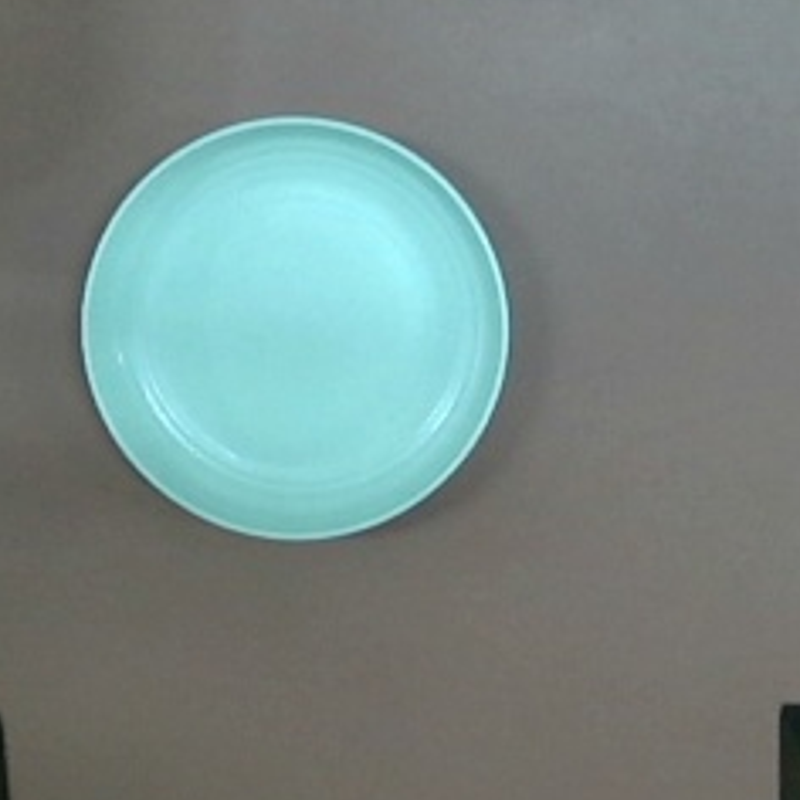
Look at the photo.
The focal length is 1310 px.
Query: How much is the width of the plate?
(a) 19.8 centimeters
(b) 43.0 centimeters
Result: a
Query: Camera-to-plate range?
(a) 62.5 centimeters
(b) 97.9 centimeters
(c) 39.9 centimeters
Result: a
